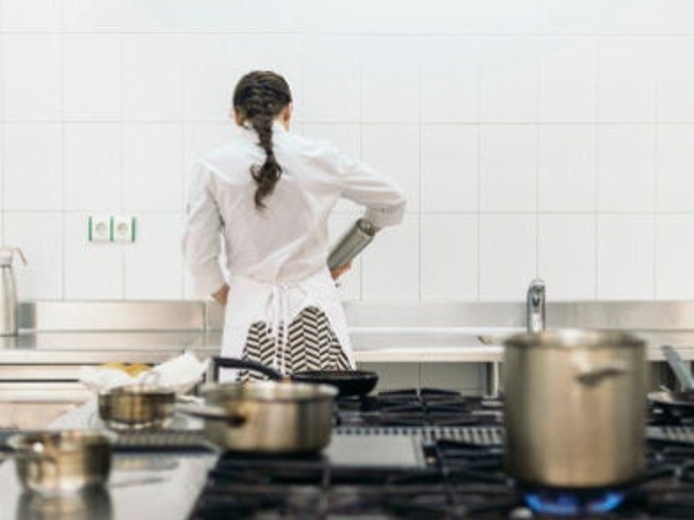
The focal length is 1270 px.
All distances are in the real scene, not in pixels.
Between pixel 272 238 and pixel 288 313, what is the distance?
0.63ft

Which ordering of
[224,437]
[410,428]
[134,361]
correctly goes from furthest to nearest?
[134,361]
[410,428]
[224,437]

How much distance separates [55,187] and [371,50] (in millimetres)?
1146

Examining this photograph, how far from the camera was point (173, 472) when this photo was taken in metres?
1.52

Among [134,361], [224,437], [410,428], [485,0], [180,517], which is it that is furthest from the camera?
[485,0]

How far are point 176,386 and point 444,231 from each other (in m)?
2.23

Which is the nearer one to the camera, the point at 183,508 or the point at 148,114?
the point at 183,508

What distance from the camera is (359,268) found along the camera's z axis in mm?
4269

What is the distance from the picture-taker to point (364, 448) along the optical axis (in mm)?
1636

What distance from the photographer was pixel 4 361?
3.62m

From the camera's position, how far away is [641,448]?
1333 mm

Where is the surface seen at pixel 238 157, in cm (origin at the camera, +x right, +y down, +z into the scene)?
(-27, -25, 314)

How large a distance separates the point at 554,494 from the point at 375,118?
3.02m

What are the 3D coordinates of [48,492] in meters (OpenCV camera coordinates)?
(-0.32, 0.25, 1.38)

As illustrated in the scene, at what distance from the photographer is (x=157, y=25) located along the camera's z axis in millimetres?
4259

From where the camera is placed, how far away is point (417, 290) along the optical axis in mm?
4279

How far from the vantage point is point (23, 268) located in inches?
169

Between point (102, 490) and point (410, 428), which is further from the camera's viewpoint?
point (410, 428)

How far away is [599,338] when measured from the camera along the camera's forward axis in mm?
1328

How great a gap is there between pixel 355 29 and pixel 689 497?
10.2ft

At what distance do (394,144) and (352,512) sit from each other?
9.96 feet

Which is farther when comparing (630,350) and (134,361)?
(134,361)

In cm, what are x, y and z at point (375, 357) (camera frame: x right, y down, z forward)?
(8, 28, 361)
